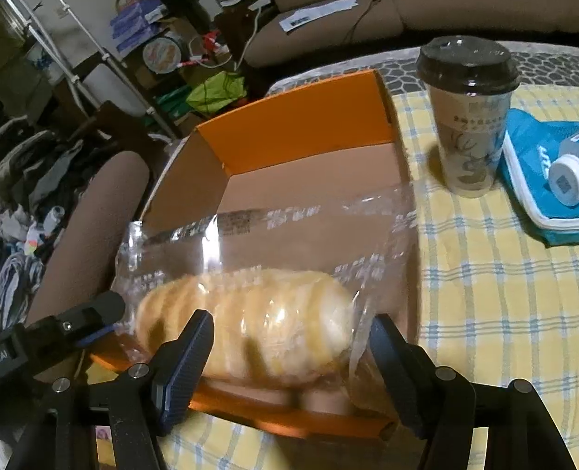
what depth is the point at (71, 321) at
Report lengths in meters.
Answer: It's 0.112 meters away.
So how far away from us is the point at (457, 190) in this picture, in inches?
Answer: It's roughly 8.9 inches from the lens.
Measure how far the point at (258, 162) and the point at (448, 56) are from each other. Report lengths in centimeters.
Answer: approx 27.2 centimeters
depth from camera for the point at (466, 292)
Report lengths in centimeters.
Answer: Its depth is about 18.3 centimeters.
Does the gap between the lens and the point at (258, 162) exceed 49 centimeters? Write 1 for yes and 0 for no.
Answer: 0
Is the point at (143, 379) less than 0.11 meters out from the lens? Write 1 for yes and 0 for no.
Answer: 1
